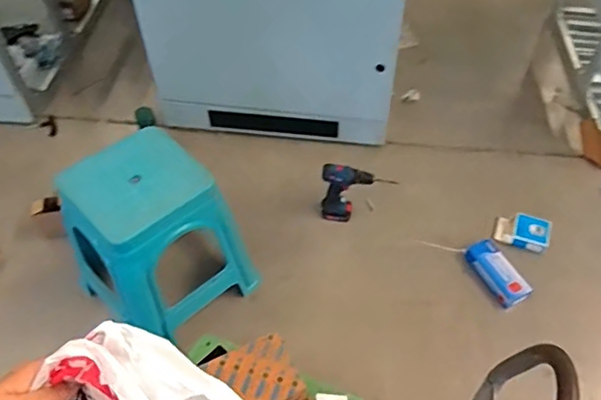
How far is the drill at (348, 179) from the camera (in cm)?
170.3
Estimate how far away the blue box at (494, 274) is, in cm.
163.5
